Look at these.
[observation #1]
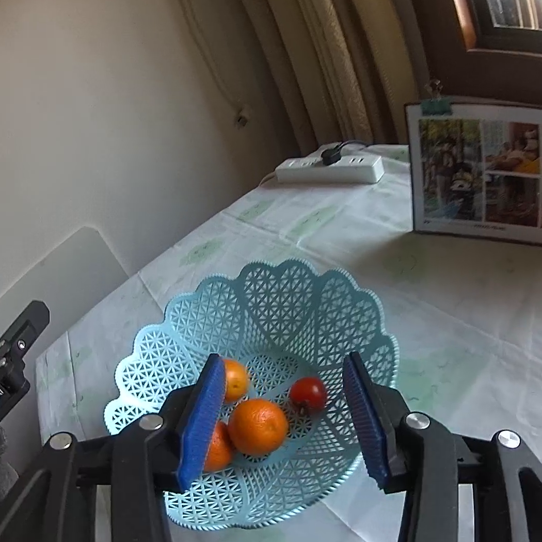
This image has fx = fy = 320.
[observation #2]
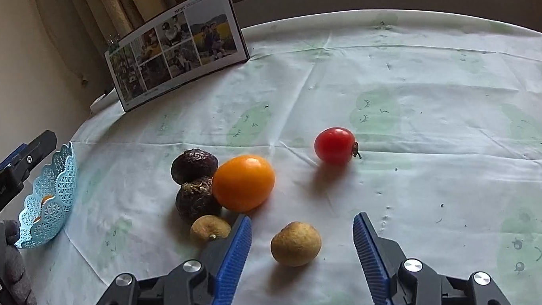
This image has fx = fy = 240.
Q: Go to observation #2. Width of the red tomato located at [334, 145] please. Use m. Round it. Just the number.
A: 0.03
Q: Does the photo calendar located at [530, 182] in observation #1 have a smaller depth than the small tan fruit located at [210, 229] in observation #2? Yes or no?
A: no
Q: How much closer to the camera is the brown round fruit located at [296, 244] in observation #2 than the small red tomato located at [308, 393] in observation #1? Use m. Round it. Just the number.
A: 0.08
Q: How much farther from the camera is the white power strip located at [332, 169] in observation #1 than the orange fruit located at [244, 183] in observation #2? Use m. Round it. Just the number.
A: 0.33
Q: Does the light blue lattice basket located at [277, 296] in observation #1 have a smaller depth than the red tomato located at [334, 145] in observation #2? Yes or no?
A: no
